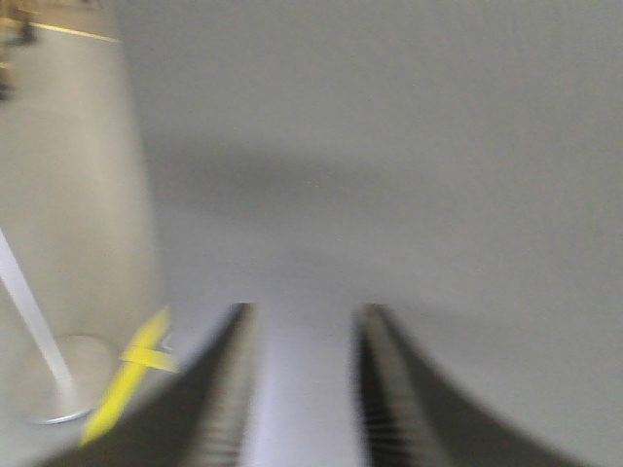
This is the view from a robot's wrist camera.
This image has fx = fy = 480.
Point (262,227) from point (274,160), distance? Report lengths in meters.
Around 0.039 meters.
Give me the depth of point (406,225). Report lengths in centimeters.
That's 22.9 centimeters.
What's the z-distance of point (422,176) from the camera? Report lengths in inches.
Roughly 8.6 inches from the viewpoint.
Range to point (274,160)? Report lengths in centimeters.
It's roughly 23.5 centimeters from the lens.
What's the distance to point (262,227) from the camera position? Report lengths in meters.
Its depth is about 0.254 meters.
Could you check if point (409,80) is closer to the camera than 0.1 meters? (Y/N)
N
